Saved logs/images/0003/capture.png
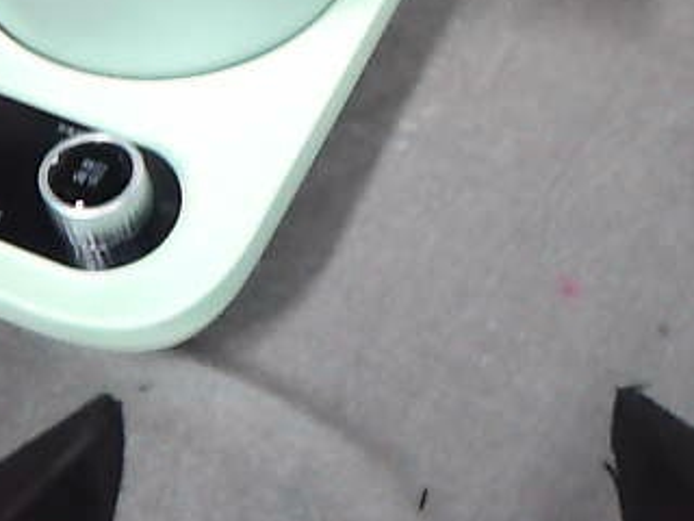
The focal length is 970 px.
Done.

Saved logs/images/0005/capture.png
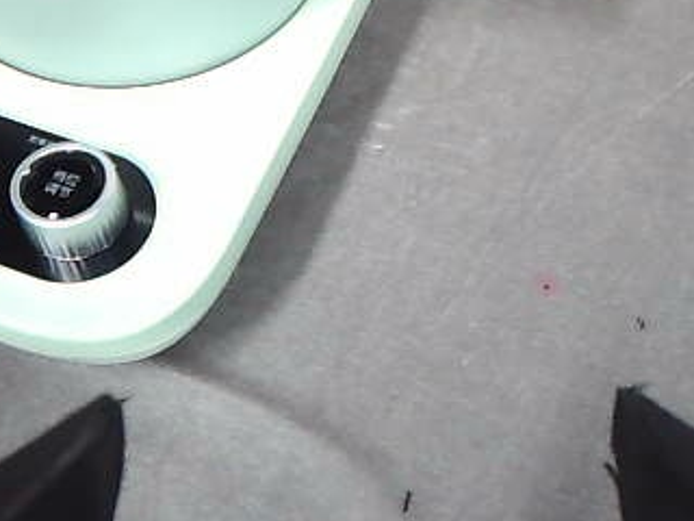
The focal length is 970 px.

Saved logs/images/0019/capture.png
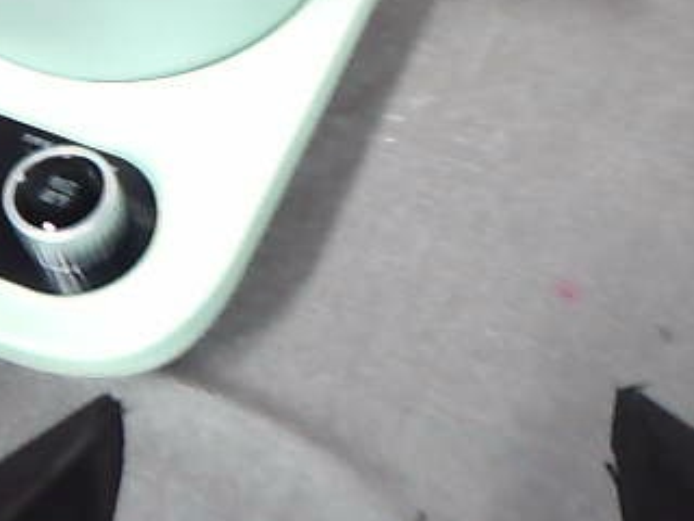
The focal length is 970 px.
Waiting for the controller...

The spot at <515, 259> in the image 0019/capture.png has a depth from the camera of 36.6 cm.
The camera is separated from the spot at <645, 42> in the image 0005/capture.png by 43.6 cm.
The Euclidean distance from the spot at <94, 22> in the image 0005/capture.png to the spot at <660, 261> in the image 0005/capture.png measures 22.9 cm.
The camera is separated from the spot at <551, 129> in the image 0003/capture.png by 41.2 cm.
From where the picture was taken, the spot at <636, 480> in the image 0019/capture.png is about 11.1 cm away.
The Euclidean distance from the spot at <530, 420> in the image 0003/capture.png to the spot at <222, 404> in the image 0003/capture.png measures 10.9 cm.
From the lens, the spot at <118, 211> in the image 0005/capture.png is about 31.2 cm away.
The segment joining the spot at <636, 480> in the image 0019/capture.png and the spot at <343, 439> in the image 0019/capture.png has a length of 23.0 cm.
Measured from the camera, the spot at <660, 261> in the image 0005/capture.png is 38.2 cm away.
